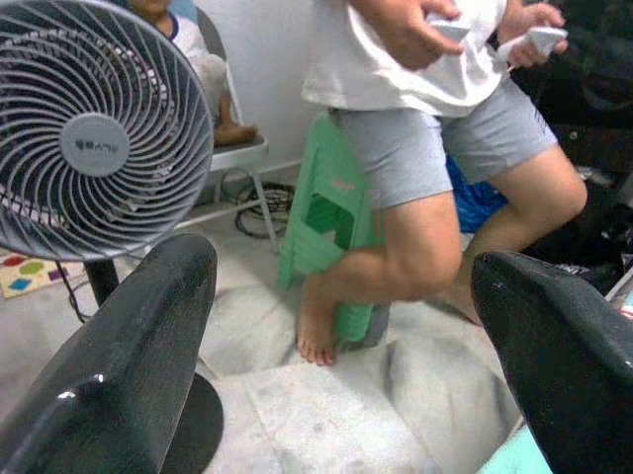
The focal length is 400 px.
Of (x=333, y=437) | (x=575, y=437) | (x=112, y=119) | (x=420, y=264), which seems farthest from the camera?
(x=333, y=437)

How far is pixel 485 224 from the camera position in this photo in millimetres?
948

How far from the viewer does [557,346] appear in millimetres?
69

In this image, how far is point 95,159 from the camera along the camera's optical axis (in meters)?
0.396

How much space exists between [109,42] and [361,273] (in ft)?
1.848

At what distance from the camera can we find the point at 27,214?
38.6cm

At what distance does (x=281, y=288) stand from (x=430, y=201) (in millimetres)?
627

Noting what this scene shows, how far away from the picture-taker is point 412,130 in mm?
707

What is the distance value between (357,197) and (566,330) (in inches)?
33.13

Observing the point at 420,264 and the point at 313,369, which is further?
the point at 313,369

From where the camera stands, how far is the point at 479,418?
0.946m

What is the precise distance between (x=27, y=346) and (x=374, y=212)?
2.802 ft

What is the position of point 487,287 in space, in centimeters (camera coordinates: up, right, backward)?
(-1.2, 4.0, -9.5)

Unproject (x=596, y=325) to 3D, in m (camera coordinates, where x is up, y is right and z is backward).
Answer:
(-0.014, 0.044, -0.064)

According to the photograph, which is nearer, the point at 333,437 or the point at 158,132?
the point at 158,132

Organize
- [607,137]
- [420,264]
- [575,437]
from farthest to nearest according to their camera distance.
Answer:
[607,137] > [420,264] > [575,437]

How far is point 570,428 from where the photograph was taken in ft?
0.222

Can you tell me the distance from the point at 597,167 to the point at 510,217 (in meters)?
0.392

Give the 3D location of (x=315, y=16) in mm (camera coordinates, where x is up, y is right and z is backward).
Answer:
(392, -7, -707)

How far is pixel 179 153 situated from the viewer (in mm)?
455

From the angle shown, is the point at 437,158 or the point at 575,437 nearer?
the point at 575,437

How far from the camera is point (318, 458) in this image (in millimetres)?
820

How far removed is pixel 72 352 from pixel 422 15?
2.021ft
